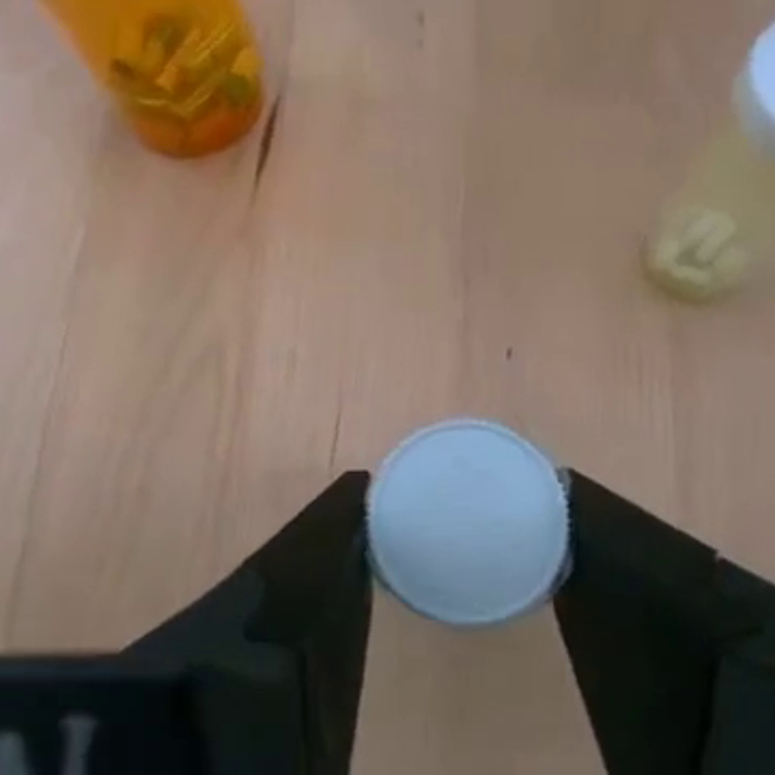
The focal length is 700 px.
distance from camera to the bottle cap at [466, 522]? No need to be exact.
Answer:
Estimated at 9 cm.
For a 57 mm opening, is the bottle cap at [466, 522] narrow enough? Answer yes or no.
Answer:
Yes.
